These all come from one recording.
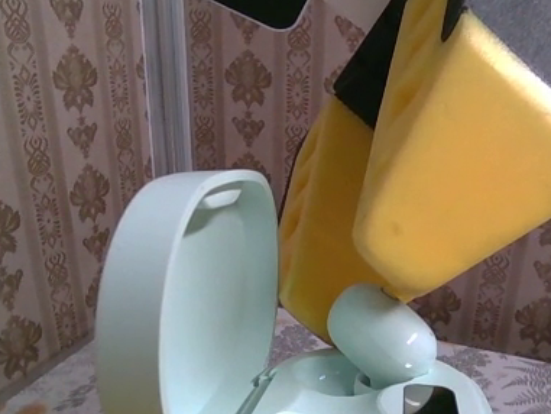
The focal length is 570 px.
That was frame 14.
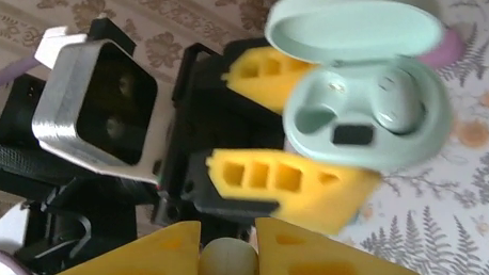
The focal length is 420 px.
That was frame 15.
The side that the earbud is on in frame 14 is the right.
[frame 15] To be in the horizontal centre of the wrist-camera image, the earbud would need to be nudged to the left.
